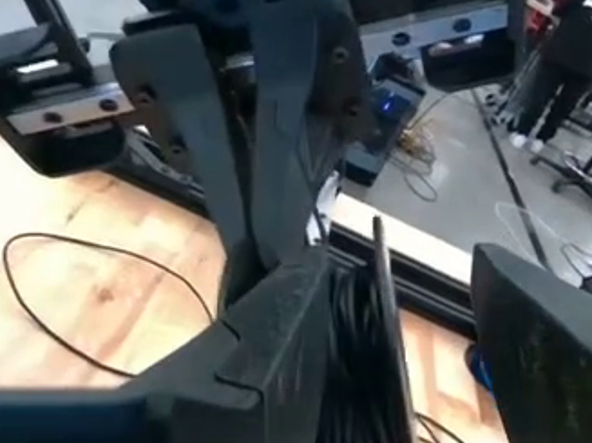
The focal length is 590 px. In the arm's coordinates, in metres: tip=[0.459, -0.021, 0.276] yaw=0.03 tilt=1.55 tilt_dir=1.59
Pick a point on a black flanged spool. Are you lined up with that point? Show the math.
Black flanged spool: at (366, 414)
Going straight down, the gripper lands at: (329, 392)
Gap right in the picture ≈ 0.011 m
Gap up in the picture ≈ 0.002 m
Picture right, in the arm's axes = (cos(yaw), sin(yaw)) = (cos(0.03), sin(0.03)) = (1.000, 0.030)
Picture up, in the arm's axes = (-sin(yaw), cos(yaw)) = (-0.030, 1.000)
Move = gap right × picture right + gap up × picture up = 0.011 × (1.000, 0.030) + 0.002 × (-0.030, 1.000) = (0.011, 0.002) m
Target = tip + move = (0.459, -0.021) + (0.011, 0.002) = (0.470, -0.019) m
Length of the move = √(0.011² + 0.002²) = 0.011 m
Lined up (within 0.02 m)? 0.011 < 0.02, so yes
